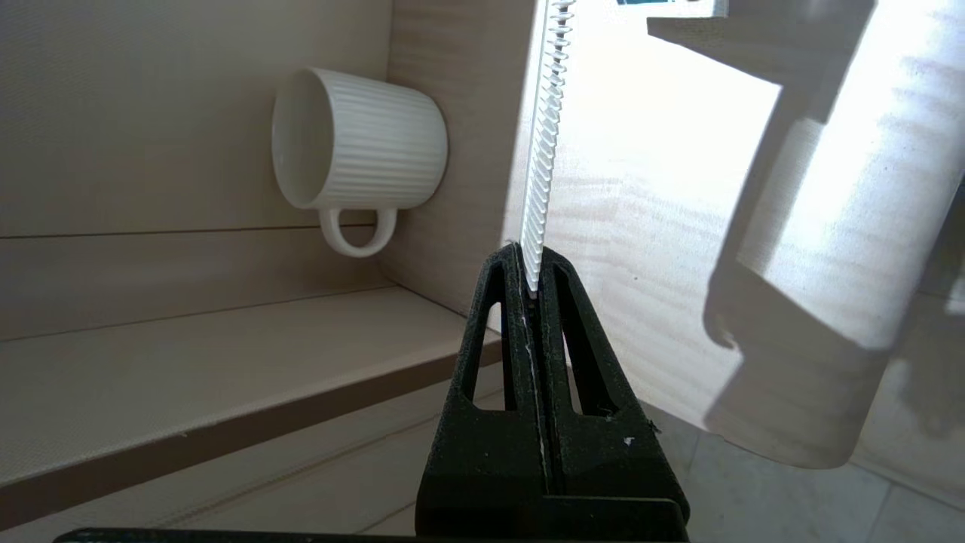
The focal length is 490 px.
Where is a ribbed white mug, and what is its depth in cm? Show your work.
Pixel: (359, 145)
Edges: (334, 249), (371, 80)
Size in the image = sqrt((371 - 334)**2 + (249 - 80)**2) = 173 px
Real size ~ 11.7 cm
Distance = focal length * real size / size in the image = 490 * 11.7 / 173 = 33.1 cm
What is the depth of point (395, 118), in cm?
32.7
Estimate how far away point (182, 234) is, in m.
0.328
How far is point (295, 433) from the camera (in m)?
0.235
